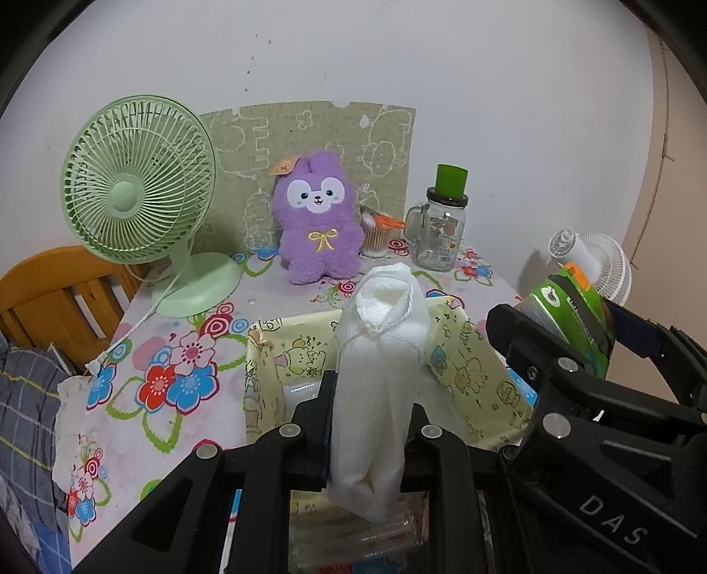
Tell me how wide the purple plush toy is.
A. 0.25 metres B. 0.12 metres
B

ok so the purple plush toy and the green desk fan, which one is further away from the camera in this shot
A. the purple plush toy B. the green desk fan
A

